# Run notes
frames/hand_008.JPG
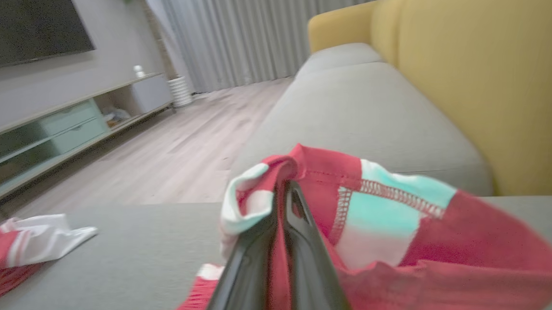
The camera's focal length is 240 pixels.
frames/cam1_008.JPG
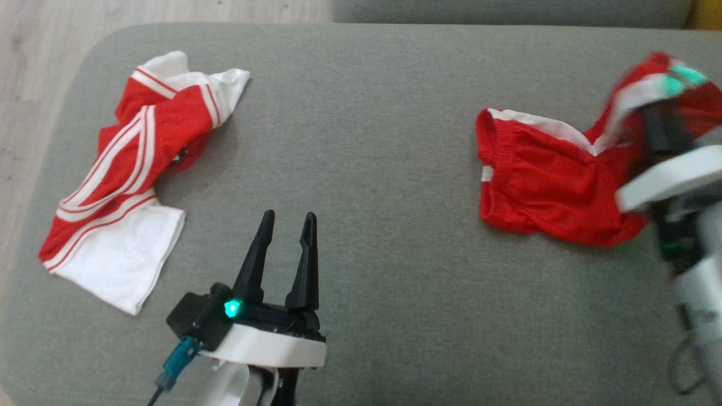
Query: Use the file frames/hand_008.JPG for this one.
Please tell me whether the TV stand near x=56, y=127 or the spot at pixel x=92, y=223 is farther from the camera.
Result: The TV stand near x=56, y=127
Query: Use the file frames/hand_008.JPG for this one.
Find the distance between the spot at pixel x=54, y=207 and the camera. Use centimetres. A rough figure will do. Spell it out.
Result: One hundred forty-five centimetres
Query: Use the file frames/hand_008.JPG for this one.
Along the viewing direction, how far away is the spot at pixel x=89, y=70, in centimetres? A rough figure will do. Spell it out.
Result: Two hundred forty-three centimetres
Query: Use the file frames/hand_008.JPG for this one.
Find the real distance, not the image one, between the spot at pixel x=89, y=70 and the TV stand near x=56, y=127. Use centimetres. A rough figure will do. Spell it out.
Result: Ninety-five centimetres
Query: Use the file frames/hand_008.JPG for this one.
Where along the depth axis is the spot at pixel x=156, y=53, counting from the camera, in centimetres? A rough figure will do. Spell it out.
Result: Three hundred twenty-nine centimetres
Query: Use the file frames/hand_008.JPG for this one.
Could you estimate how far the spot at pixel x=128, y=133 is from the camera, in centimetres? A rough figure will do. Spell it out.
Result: Two hundred sixty-nine centimetres
